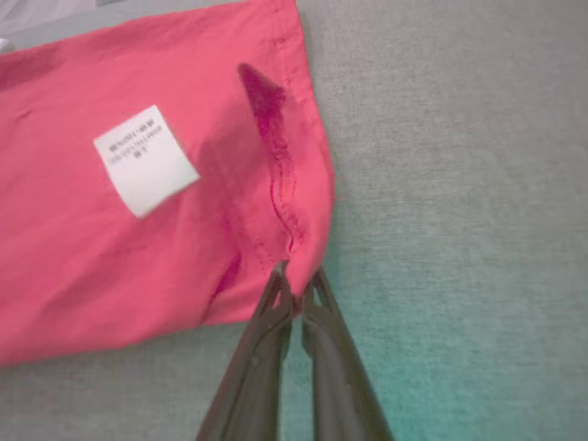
Question: With the gripper fingers opening to 0.05 m, is the white care label narrow enough to fit between them?
[a] Yes
[b] No
Answer: [a]

Question: Moving the white care label toward the red cloth at 44,276: is that a move to the left or to the right in this view?
[a] left
[b] right
Answer: [a]

Question: Does the red cloth at 44,276 need to move down or up in the image so that it reaches the white care label?
[a] down
[b] up
Answer: [b]

